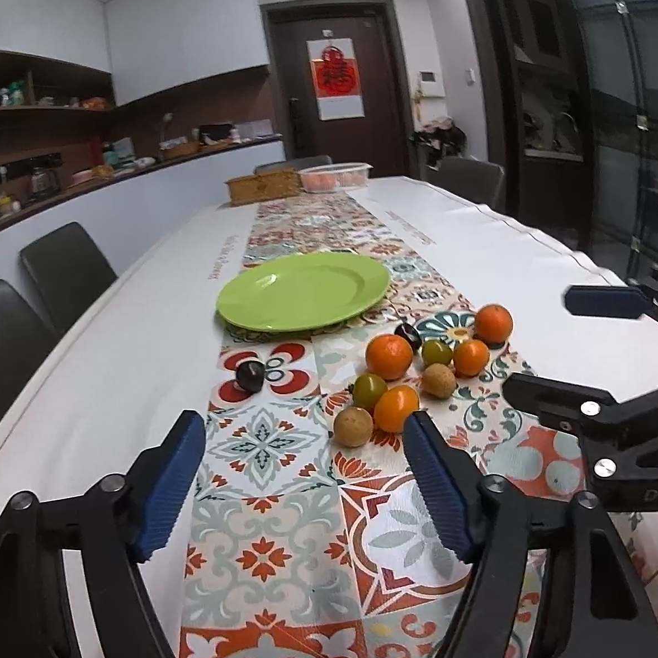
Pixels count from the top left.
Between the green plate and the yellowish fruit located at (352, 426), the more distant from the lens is the green plate.
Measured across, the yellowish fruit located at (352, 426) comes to 2.7 centimetres.
